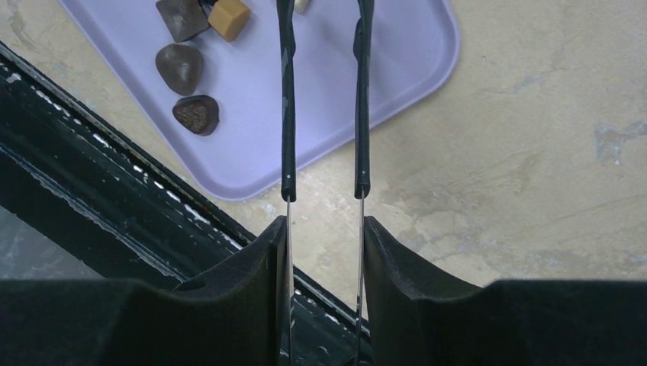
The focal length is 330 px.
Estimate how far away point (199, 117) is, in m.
0.239
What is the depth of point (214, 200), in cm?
28.1
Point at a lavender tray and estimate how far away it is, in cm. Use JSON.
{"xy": [230, 159], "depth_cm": 26.5}
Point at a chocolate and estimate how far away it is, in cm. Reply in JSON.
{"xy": [196, 110], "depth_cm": 23.8}
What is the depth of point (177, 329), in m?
0.044
